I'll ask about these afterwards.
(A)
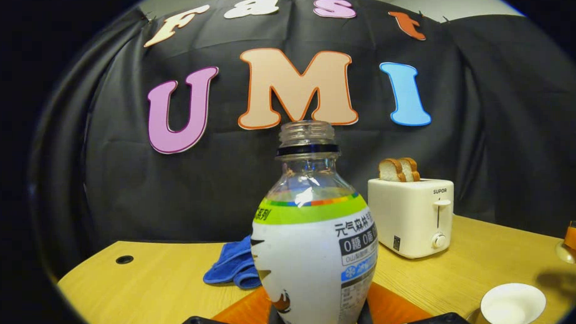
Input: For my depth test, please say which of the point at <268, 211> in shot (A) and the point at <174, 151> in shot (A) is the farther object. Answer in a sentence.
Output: The point at <174, 151> in shot (A) is further.
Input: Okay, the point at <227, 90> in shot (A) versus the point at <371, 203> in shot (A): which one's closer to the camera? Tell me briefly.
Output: Closer: the point at <371, 203> in shot (A)
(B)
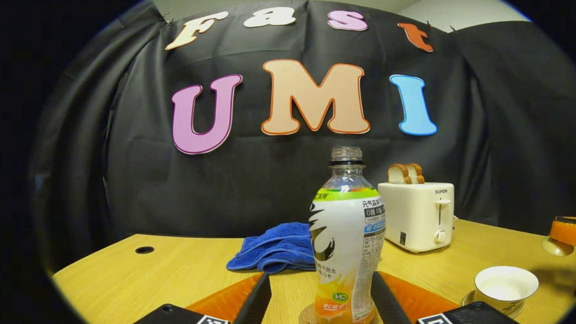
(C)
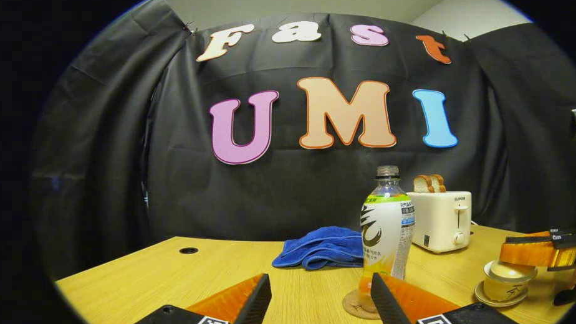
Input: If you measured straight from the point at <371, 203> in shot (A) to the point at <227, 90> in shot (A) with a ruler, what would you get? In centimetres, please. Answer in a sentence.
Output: I'd say 55.7 cm.
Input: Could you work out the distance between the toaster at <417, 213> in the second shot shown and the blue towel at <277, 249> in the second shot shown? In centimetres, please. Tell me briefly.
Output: 26.7 cm
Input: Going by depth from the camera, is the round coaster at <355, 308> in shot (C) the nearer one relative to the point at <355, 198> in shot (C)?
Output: Yes
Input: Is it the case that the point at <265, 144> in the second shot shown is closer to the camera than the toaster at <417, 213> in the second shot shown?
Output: No
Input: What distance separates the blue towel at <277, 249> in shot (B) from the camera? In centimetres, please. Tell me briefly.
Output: 30.8 cm, roughly.
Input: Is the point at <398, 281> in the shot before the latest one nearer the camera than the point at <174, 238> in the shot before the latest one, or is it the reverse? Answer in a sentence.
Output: That's the point at <398, 281> in the shot before the latest one.
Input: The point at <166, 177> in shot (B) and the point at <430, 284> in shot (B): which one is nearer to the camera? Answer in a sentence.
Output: It looks like the point at <430, 284> in shot (B) is nearer.
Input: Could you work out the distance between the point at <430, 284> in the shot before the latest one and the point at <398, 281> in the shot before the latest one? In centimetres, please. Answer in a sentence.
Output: My estimate is 17.6 cm.
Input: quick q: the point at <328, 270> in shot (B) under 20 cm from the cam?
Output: Yes
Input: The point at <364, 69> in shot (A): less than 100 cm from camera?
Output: Yes
